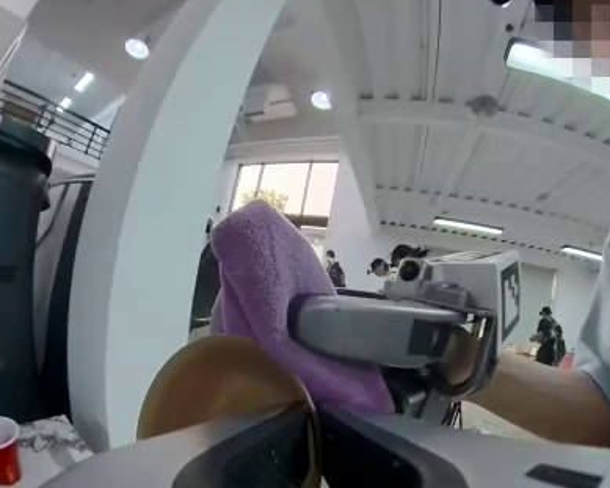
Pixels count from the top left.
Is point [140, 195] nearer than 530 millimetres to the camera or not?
yes
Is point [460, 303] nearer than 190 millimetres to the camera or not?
yes
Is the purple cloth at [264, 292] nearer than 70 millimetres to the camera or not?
no
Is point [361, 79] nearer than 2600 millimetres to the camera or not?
yes
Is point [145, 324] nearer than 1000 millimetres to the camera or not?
yes
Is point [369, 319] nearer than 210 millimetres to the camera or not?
yes
